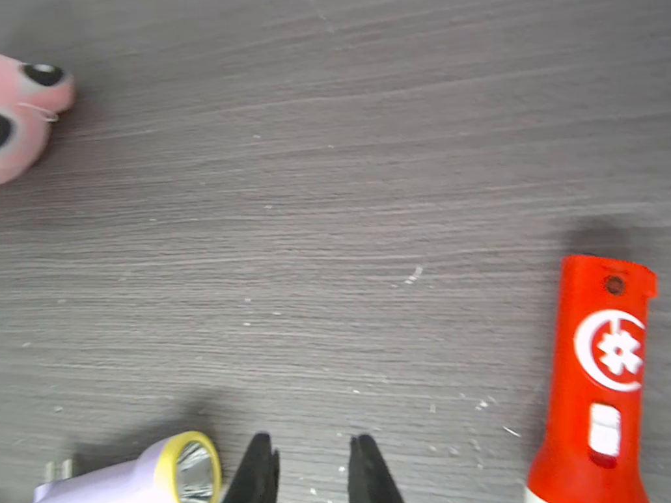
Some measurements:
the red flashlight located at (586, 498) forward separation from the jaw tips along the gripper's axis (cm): 4.9
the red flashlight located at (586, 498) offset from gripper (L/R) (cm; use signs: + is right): 10.8
